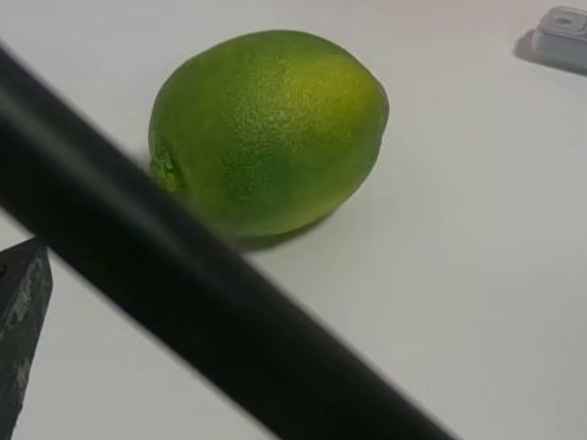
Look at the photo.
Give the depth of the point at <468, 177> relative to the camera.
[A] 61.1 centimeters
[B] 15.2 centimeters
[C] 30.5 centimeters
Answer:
[C] 30.5 centimeters
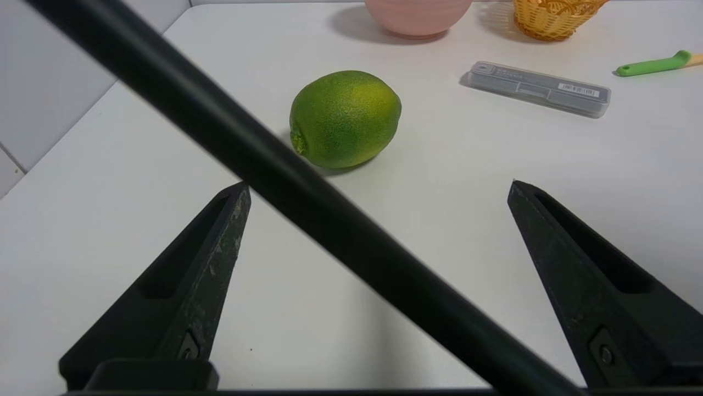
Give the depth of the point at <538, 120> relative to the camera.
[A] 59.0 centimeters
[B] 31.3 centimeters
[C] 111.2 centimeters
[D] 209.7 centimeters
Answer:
[B] 31.3 centimeters
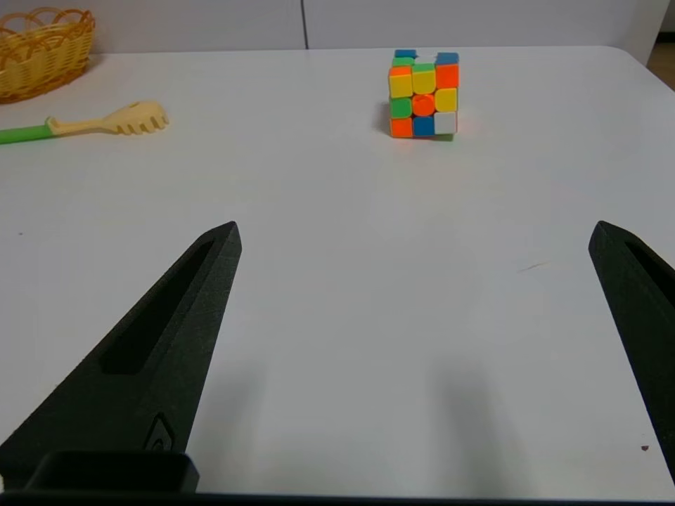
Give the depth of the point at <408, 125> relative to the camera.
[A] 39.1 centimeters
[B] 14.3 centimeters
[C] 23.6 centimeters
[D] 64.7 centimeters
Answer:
[A] 39.1 centimeters
